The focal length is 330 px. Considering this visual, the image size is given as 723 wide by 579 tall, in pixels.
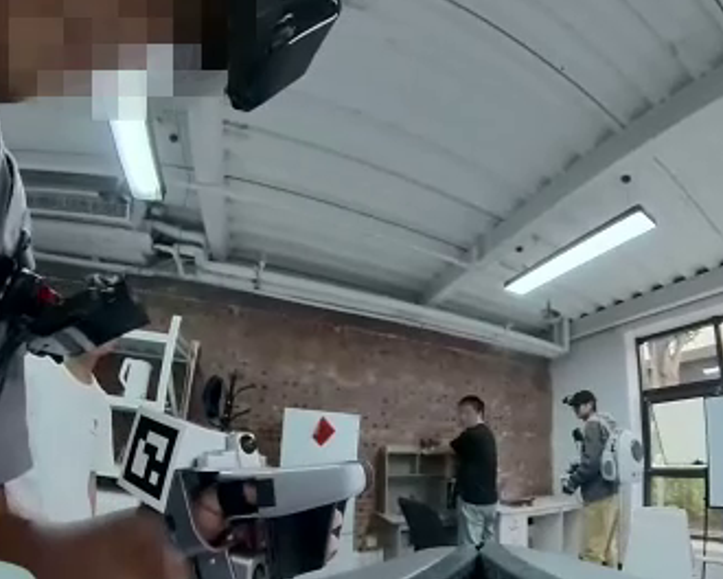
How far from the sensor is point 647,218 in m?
1.368

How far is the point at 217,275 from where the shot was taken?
9.368 ft

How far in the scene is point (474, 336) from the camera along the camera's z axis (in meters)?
3.248

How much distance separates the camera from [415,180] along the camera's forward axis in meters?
2.149

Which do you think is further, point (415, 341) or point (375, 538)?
point (415, 341)

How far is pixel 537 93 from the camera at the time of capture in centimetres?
140.8

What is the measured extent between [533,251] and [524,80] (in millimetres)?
1426

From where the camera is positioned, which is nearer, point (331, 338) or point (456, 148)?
point (456, 148)

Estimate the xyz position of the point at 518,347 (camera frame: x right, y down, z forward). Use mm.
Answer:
(1699, 593, 3333)

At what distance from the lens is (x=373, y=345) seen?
3.143 m

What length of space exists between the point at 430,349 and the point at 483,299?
77.9cm

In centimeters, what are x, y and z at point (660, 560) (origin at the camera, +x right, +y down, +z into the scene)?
(52.3, 48.2, 30.0)

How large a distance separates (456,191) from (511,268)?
1022 millimetres

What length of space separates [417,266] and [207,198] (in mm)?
1734

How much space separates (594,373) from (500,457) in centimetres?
145.1

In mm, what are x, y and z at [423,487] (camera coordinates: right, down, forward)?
(480, 1773, 2612)

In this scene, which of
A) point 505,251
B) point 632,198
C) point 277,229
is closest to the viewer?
point 632,198

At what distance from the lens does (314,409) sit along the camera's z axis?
2.780 m

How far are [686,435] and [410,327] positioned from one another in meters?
2.999

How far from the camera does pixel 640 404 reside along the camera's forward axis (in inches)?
95.37

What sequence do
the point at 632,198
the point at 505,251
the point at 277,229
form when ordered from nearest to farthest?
1. the point at 632,198
2. the point at 505,251
3. the point at 277,229

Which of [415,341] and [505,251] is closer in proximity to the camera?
[505,251]

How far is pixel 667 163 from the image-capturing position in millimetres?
1395
